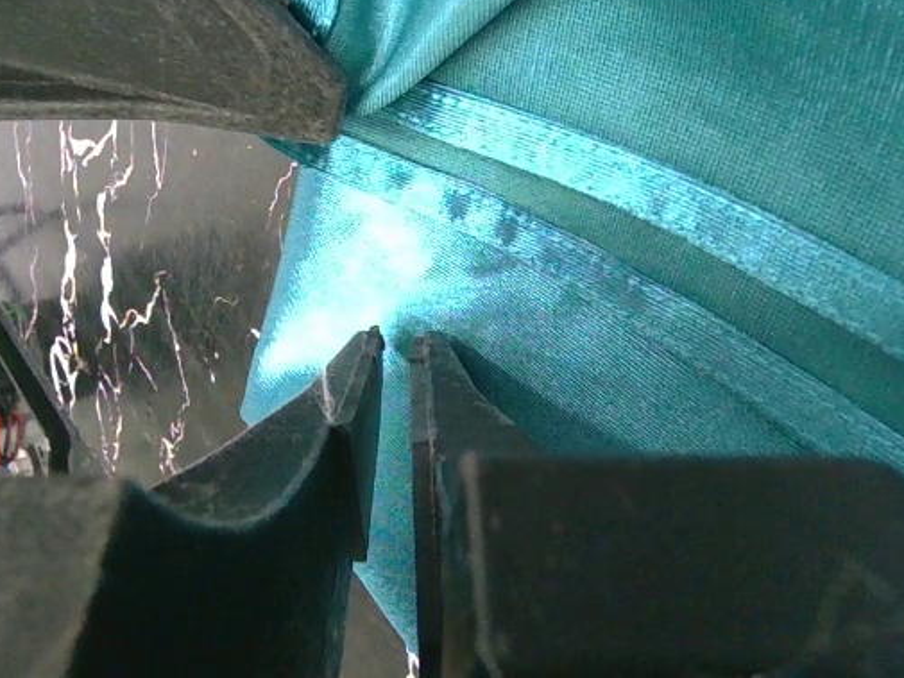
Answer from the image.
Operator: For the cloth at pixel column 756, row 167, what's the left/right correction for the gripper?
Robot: For the cloth at pixel column 756, row 167: 4.8 centimeters right.
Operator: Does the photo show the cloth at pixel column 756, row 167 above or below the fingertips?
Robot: In the photo, the cloth at pixel column 756, row 167 is above the fingertips.
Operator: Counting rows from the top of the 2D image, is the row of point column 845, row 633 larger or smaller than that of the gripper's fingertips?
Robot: The row number is larger for point column 845, row 633.
